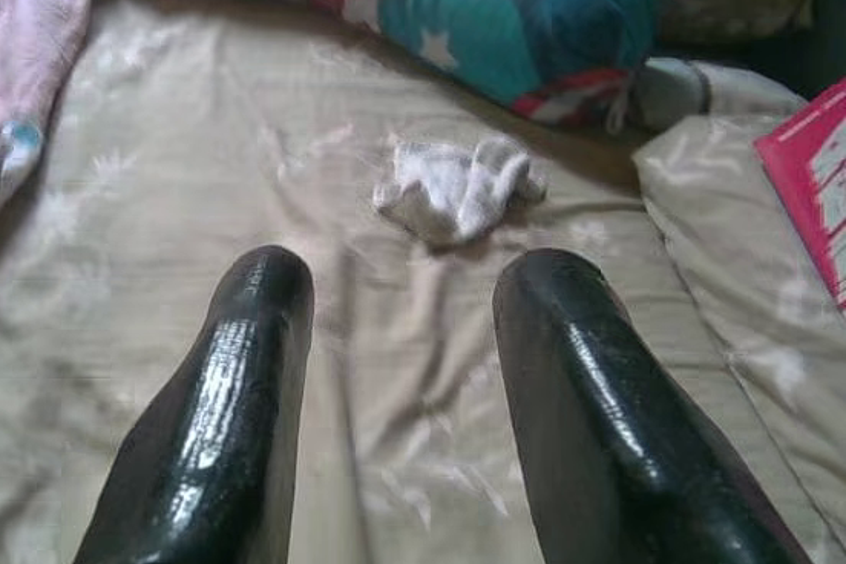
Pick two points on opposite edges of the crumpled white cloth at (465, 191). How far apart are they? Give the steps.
Real size ≈ 19.2 cm
Endpoints: (372, 196), (544, 187)
Size in pixels = √((544 − 372)² + (196 − 187)²) = 172 px
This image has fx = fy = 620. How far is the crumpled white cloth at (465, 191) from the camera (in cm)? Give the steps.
Depth = focal length × real size / size in pixels = 620 × 19.2 / 172 = 69.2 cm
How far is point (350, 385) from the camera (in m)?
0.47
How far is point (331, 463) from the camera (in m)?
0.42
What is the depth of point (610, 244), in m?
0.64
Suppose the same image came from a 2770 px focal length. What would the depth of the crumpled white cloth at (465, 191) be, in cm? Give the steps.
Depth = focal length × real size / size in pixels = 2770 × 19.2 / 172 = 309.2 cm
